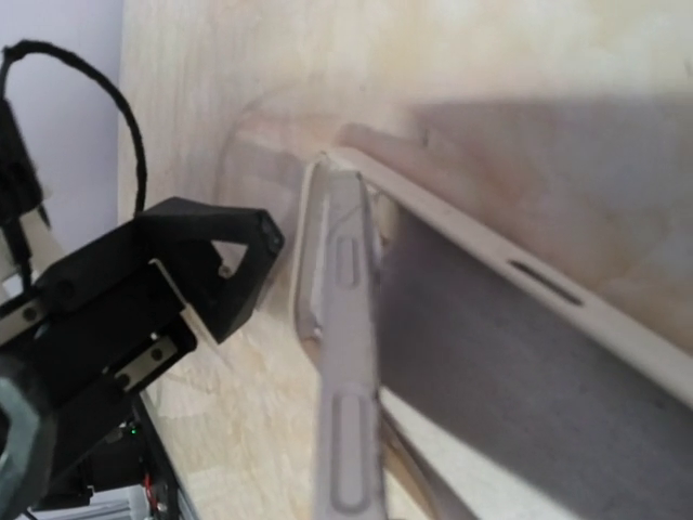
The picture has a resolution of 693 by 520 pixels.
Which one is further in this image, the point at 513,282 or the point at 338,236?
the point at 513,282

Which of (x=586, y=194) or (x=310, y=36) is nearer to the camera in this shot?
(x=586, y=194)

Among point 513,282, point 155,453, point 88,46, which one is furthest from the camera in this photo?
point 88,46

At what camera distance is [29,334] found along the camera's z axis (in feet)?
0.666

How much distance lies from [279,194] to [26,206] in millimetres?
103

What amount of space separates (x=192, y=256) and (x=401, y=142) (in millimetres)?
113

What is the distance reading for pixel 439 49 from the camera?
140 mm

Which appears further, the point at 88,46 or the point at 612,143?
the point at 88,46

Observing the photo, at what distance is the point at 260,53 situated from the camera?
241 millimetres

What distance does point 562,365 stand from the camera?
11.2 cm

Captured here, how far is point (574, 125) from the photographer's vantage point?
0.107 metres

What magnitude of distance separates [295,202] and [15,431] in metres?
0.131

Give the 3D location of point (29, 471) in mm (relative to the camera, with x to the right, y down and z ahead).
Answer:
(-88, 60, 139)

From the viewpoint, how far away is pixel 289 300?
210 mm

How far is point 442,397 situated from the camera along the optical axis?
0.146 m

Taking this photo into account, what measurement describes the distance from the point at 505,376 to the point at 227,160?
201 millimetres

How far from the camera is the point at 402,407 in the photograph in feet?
0.532

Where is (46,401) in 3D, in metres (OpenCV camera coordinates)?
(-0.071, 0.034, 0.122)

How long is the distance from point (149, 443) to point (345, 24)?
0.454 meters

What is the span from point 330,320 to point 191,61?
30.8cm

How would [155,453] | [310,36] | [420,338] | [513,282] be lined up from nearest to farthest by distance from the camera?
1. [513,282]
2. [420,338]
3. [310,36]
4. [155,453]

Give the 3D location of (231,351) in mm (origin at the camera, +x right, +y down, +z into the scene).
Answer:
(-60, 50, 298)

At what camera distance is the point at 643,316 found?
95 mm
